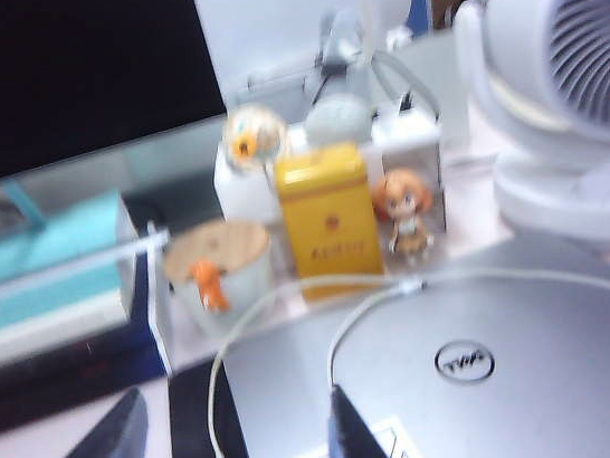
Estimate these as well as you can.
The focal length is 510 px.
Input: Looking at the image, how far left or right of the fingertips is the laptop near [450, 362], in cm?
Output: 12.1 to the right
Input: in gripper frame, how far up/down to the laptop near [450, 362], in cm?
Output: 21.1 down
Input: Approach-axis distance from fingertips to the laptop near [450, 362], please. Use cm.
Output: 19.1
